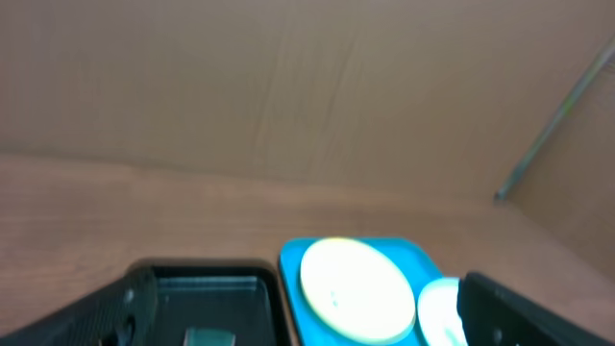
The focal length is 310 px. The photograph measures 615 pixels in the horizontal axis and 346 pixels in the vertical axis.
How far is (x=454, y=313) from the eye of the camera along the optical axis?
0.51m

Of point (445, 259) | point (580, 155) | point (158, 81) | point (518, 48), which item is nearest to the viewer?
point (158, 81)

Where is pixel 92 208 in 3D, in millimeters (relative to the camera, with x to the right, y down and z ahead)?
(-338, 53, 484)

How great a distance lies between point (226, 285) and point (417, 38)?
0.59 metres

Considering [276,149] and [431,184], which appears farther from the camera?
[431,184]

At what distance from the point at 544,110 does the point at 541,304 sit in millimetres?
540

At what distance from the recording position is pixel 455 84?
0.73 metres

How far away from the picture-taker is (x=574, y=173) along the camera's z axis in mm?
849

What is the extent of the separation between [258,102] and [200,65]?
123 mm

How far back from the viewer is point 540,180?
0.93m

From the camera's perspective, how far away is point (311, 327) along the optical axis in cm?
41.6

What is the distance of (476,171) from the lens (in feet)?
2.99

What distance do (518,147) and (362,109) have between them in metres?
0.55

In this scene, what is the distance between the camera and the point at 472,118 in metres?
0.80

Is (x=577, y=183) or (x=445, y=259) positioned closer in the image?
(x=445, y=259)

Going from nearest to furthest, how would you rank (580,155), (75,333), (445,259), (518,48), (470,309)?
(75,333) → (470,309) → (445,259) → (518,48) → (580,155)

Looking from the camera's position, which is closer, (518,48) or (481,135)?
(518,48)

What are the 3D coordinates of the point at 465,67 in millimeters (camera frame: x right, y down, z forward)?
(360, -244, 712)

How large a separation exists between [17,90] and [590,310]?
1127 millimetres

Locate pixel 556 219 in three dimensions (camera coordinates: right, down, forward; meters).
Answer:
(0.710, 0.131, 0.884)

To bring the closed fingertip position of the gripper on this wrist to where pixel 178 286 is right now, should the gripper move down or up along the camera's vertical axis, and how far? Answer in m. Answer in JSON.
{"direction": "down", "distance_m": 0.112}

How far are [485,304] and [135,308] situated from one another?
0.305 ft

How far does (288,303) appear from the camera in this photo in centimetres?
43.8

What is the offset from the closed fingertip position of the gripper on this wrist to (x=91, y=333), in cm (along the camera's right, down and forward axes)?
(-4.6, 0.1, -2.8)

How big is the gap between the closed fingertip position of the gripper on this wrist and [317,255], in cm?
43.8

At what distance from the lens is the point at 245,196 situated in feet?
2.05

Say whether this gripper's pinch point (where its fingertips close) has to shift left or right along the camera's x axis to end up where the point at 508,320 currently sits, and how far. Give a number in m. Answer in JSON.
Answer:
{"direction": "right", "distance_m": 0.048}
